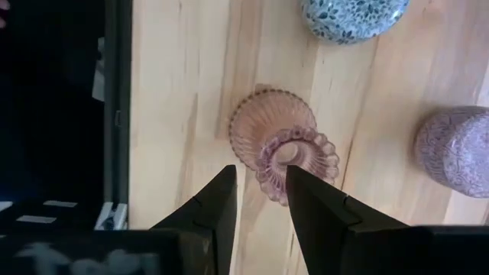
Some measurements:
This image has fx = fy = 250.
the blue speckled holder near (353, 17) L/R ... right
tool tip to the lilac holder near (458, 150) ... 14.4 centimetres
gripper advance to level with the blue speckled holder near (353, 17) ... 7.6 centimetres
